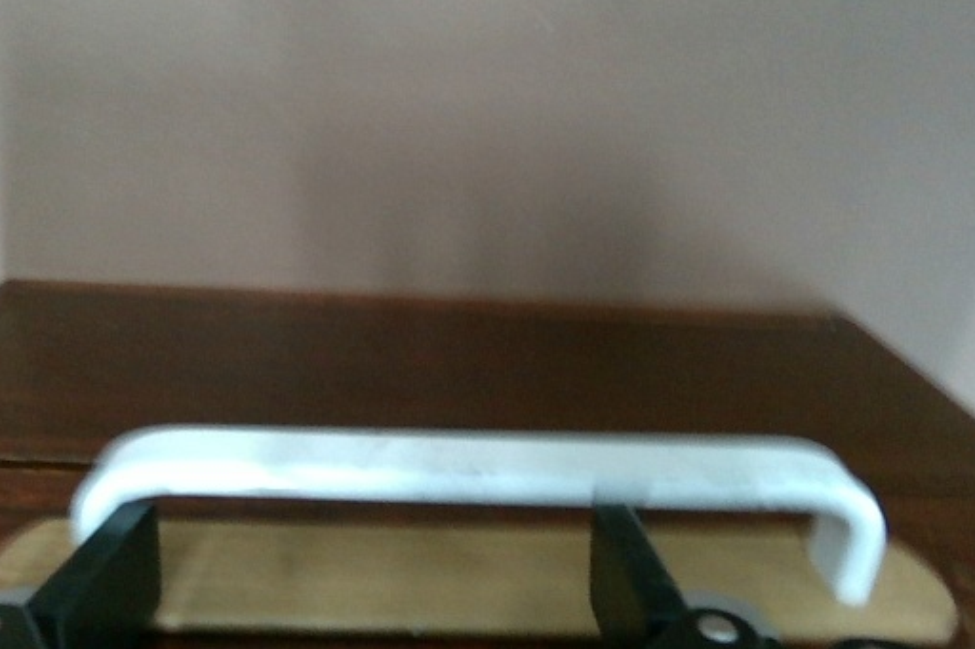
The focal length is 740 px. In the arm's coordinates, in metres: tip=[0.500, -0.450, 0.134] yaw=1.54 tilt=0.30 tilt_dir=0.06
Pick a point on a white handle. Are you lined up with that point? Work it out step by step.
White handle: pixel (368, 465)
Where the gripper would land: (372, 542)
Offset right in the picture: about 0.000 m
Offset up in the picture: about 0.030 m
Picture right, in the arm's axes = (cos(yaw), sin(yaw)) = (cos(1.54), sin(1.54)) = (0.031, 1.000)
Picture up, in the arm's axes = (-sin(yaw), cos(yaw)) = (-1.000, 0.031)
Move = offset right * picture right + offset up * picture up = 0.000 * (0.031, 1.000) + 0.030 * (-1.000, 0.031) = (-0.030, 0.001) m
Goal = tip + move = (0.500, -0.450) + (-0.030, 0.001) = (0.470, -0.449) m
Length of the move = sqrt((-0.030)^2 + 0.001^2) = 0.030 m
Lined up (within 0.02 m)? 0.030 >= 0.02, so no
